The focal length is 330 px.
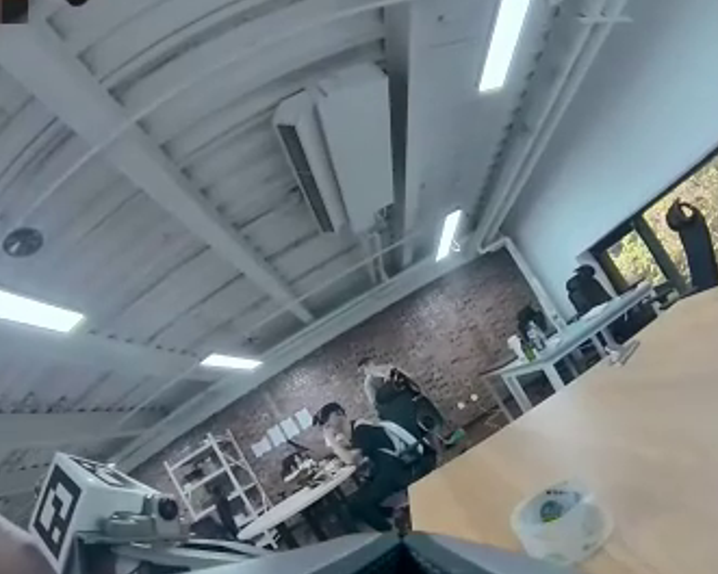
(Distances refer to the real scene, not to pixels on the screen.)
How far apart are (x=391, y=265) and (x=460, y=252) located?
41.67 inches

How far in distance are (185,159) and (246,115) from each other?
456 mm

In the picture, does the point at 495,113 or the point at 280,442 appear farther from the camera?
the point at 280,442

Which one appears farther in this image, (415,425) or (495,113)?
(495,113)

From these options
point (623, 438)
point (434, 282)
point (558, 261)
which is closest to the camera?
point (623, 438)

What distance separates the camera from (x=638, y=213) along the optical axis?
2526 mm

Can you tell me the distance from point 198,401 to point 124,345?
180.0cm

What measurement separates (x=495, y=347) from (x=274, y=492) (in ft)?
12.01

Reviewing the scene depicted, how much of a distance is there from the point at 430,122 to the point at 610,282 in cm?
264.2

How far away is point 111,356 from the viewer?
3.02 m

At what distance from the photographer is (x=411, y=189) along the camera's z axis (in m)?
3.14

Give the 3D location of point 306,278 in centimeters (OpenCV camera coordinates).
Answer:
(-62.4, -11.2, 403.3)

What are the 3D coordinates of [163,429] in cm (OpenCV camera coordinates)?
(-302.1, 197.9, 434.0)

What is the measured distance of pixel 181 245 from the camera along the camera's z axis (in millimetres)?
2625

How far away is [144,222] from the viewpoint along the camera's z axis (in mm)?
2237

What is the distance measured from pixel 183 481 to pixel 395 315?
3.90m

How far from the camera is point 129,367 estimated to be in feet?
11.00

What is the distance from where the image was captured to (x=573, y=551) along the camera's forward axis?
21.4 centimetres

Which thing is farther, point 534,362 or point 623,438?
point 534,362

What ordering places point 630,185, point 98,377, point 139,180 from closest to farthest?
point 139,180 → point 630,185 → point 98,377

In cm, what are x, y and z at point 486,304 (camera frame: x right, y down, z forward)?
(177.4, 19.3, 439.9)

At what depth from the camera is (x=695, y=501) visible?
0.569ft

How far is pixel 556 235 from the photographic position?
12.393ft
